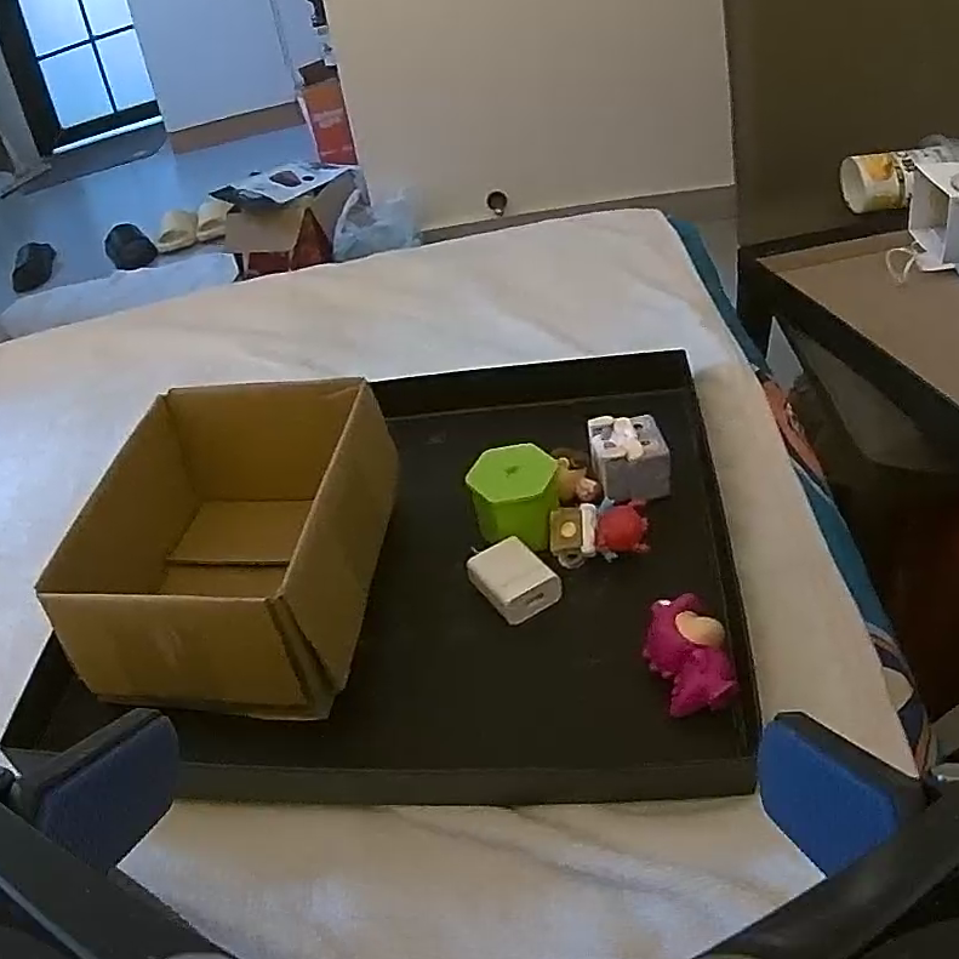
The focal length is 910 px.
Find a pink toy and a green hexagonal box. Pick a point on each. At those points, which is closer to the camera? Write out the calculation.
Pink toy: at (690, 652), depth ≈ 43.6 cm
Green hexagonal box: at (509, 489), depth ≈ 52.4 cm
Compare the depths: 43.6 < 52.4
Closer: pink toy
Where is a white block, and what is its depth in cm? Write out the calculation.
Pixel: (513, 580)
Edges: (485, 549), (543, 611)
Apparent size = √((543 - 485)² + (611 - 549)²) = 85 px
Real size ≈ 5.0 cm
Distance from the camera = focal length · real size / apparent size = 910 · 5.0 / 85 = 53.5 cm
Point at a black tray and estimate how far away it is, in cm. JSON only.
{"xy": [440, 766], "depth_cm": 43.9}
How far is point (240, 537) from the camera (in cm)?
58.2
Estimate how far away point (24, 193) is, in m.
2.905
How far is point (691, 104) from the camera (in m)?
1.664
